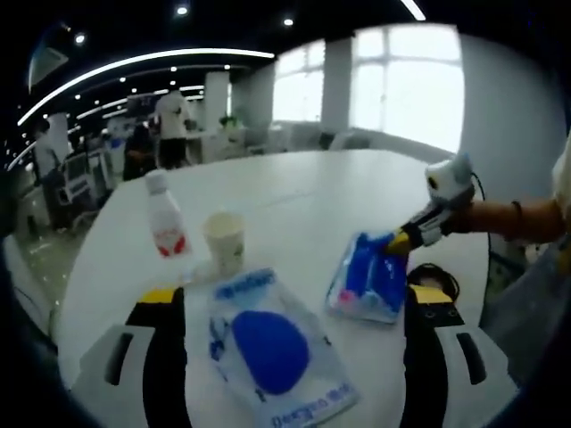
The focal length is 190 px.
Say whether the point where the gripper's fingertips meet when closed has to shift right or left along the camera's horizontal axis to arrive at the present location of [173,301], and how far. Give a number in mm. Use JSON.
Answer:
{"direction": "left", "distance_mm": 57}

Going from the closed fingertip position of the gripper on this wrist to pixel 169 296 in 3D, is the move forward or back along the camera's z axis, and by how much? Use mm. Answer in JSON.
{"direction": "back", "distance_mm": 49}

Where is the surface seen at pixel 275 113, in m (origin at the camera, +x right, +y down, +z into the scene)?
(-0.425, -2.270, 4.096)

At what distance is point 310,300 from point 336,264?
0.091 m

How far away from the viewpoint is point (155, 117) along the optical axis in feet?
5.635

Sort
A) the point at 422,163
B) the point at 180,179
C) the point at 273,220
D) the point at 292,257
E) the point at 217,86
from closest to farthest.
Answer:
the point at 292,257, the point at 273,220, the point at 180,179, the point at 422,163, the point at 217,86

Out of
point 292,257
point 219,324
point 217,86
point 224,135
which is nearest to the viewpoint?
point 219,324

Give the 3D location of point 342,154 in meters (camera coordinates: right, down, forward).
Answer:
(0.350, -0.389, 1.286)

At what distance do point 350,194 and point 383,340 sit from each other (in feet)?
1.576

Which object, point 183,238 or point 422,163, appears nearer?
point 183,238

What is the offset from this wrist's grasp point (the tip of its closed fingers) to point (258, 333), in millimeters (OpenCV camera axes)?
(-37, 91, 56)

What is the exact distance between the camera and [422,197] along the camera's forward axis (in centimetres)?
63.3

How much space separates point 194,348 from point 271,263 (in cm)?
18.9

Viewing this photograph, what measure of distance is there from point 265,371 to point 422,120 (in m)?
2.562

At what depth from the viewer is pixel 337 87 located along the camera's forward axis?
2547 mm

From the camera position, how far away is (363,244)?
10.50 inches

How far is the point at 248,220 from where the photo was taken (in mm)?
431

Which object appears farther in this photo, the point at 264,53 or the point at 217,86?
the point at 217,86

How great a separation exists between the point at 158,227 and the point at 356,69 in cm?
313.6

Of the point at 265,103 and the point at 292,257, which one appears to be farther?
the point at 265,103

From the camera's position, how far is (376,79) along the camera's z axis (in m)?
2.017

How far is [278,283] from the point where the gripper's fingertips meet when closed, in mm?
154

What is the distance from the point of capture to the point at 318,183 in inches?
27.02

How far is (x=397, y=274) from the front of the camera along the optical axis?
0.227m

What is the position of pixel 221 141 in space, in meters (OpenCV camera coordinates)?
(-1.141, -1.085, 2.746)

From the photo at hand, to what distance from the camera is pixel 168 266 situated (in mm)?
273

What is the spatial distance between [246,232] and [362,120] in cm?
271.2
